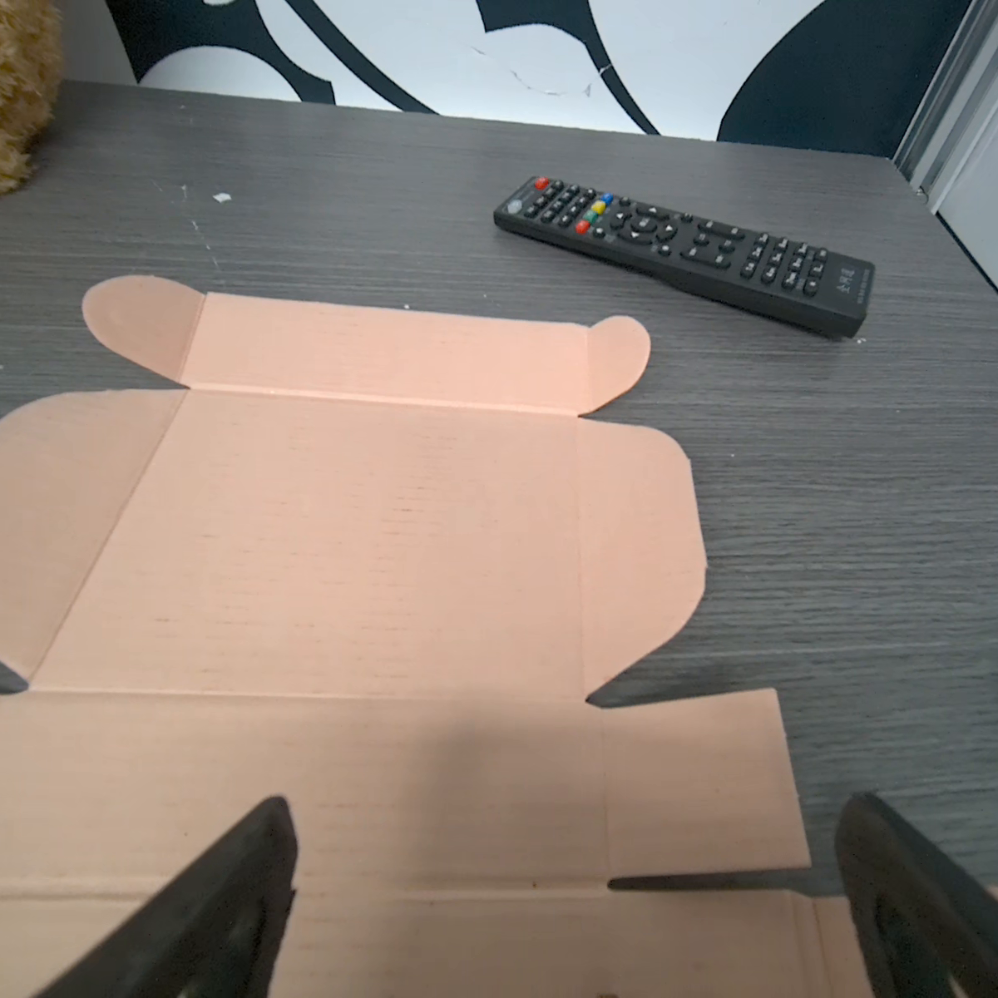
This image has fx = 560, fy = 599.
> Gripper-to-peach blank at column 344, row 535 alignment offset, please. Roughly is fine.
Translate 3 inches left and 0 inches up.
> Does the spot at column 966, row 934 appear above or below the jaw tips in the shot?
In the shot, the spot at column 966, row 934 is below the jaw tips.
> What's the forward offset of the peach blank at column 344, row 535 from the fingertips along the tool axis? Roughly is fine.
Approx. 3 inches.
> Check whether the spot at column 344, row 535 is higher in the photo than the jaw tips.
Yes.
